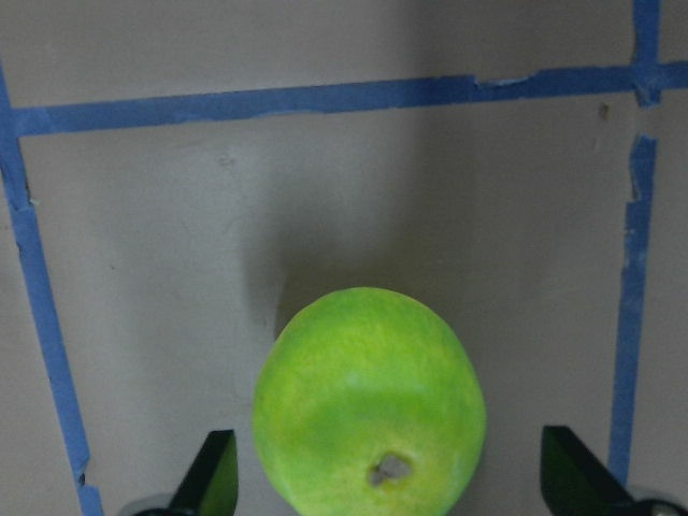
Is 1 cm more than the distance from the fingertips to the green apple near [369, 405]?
No
